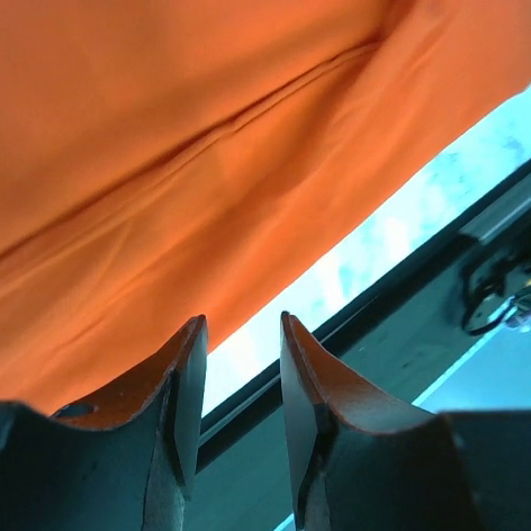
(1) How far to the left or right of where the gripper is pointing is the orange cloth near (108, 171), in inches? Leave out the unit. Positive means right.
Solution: -2.0
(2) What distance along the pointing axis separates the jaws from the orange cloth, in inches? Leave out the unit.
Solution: 2.2
